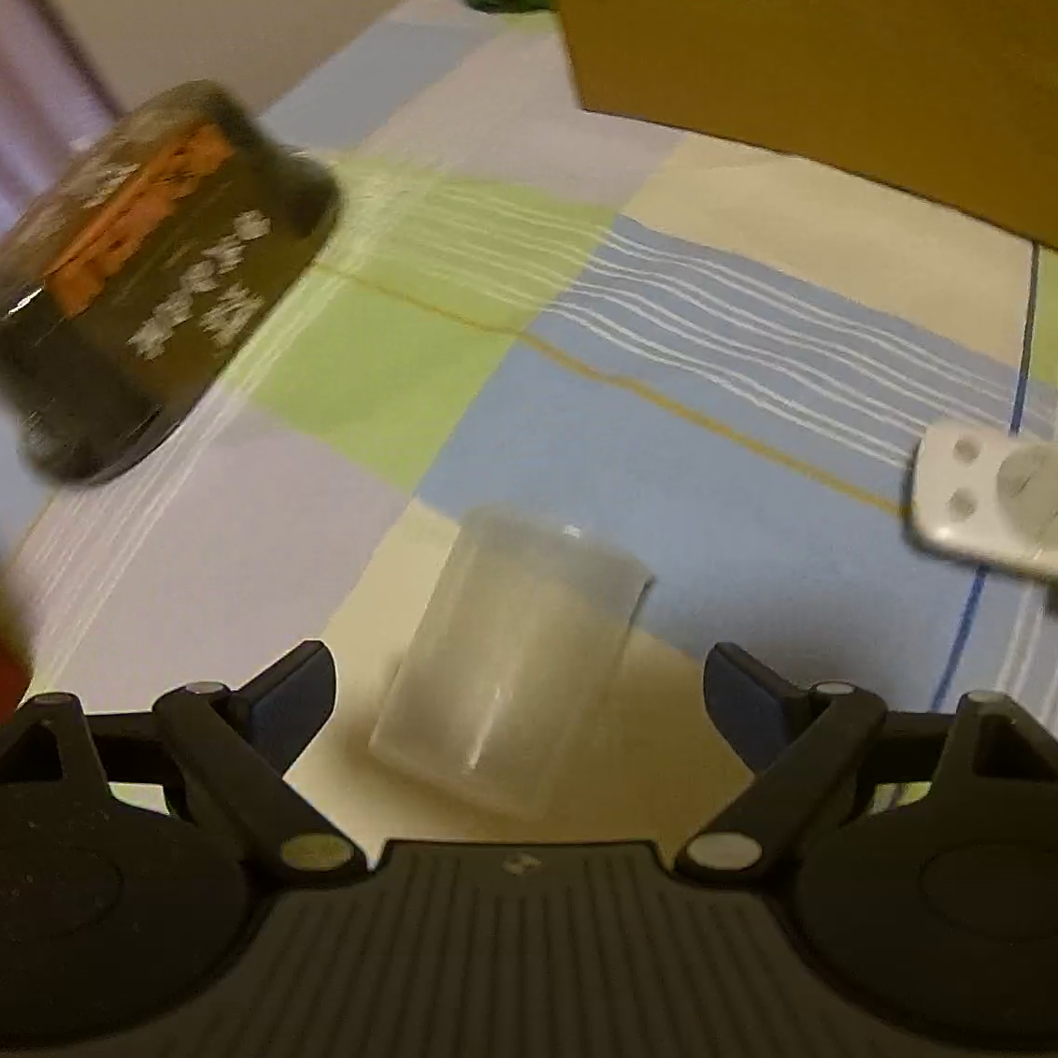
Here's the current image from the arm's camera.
est. length of the translucent plastic cup: 84 mm
